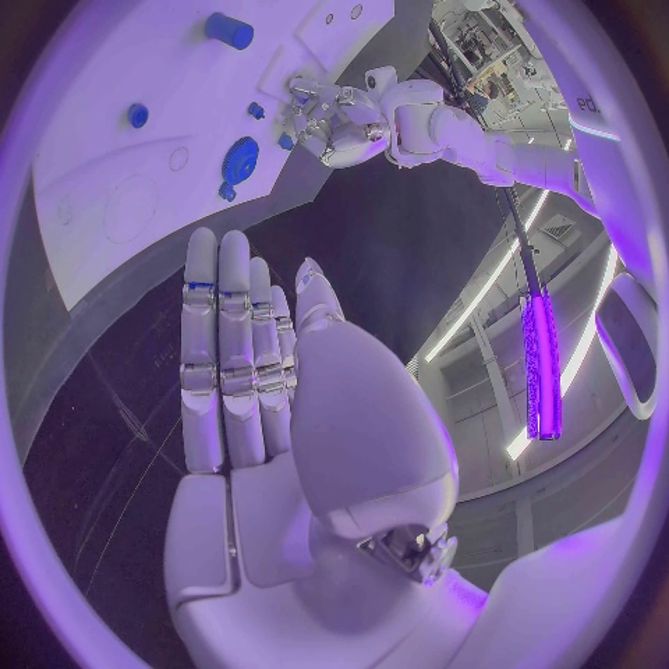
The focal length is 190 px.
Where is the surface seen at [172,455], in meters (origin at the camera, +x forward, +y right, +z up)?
(0.475, -0.549, -0.342)

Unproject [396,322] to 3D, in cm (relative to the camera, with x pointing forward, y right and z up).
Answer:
(134.4, 51.0, 6.7)

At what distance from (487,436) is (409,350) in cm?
213.4

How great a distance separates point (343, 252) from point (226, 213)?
3.108 ft

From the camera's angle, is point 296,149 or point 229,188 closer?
point 229,188

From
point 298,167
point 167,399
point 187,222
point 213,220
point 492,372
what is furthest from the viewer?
point 492,372

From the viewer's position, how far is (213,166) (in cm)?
17.7

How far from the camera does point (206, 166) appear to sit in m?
0.166

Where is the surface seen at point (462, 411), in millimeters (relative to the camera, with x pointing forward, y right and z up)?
(2455, 2133, -993)

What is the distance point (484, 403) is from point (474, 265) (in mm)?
2093

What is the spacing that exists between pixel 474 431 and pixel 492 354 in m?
1.010

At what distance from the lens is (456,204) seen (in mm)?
982

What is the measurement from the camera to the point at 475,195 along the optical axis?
939mm

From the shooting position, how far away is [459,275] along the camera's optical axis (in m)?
1.181

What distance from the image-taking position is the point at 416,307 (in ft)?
4.230

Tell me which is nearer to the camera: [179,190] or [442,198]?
[179,190]

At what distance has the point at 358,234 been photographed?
1.117 m

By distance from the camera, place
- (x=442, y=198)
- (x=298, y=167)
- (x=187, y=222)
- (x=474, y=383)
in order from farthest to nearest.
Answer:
(x=474, y=383), (x=442, y=198), (x=298, y=167), (x=187, y=222)

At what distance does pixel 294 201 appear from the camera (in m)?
0.579

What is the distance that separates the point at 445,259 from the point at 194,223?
141.1 cm

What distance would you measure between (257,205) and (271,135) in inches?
6.49

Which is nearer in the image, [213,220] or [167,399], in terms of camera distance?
[213,220]

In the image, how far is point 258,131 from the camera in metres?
0.196
